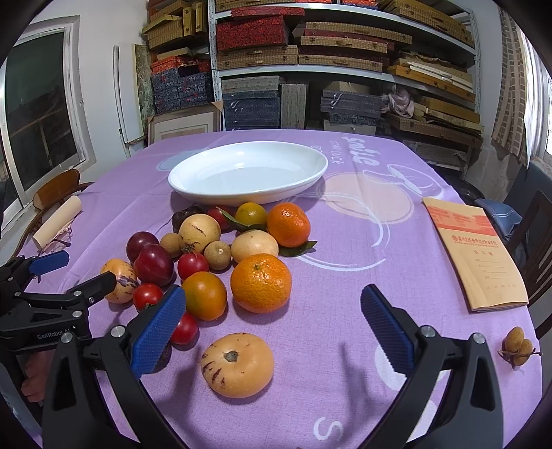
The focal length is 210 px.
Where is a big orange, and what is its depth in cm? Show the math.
Location: (261, 279)
Edge pixels: (230, 283), (291, 283)
Span in pixels = 291 - 230 = 61 px
Actual span ≈ 4.6 cm
Distance = focal length × actual span / span in pixels = 210 × 4.6 / 61 = 15.8 cm
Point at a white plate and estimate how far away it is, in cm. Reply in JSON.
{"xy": [257, 172], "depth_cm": 36.7}
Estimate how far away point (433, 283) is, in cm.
17.0
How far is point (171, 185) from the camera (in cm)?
26.7
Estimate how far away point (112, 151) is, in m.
1.120
